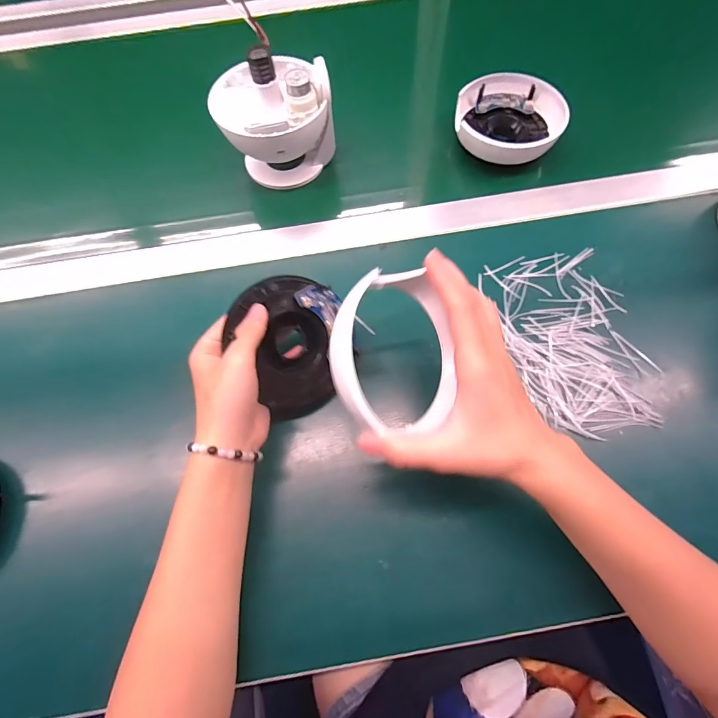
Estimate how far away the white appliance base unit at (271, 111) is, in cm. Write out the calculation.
Edges: (271, 55), (271, 188)
Real span ≈ 14.1 cm
Span in pixels = 188 − 55 = 133 px
Focal length ≈ 370 px
Depth = focal length × real span ÷ span in pixels = 370 × 14.1 ÷ 133 = 39.2 cm
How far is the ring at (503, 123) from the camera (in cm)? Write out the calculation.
Edges: (454, 118), (570, 118)
Real span ≈ 12.8 cm
Span in pixels = 570 − 454 = 116 px
Depth = focal length × real span ÷ span in pixels = 370 × 12.8 ÷ 116 = 40.8 cm
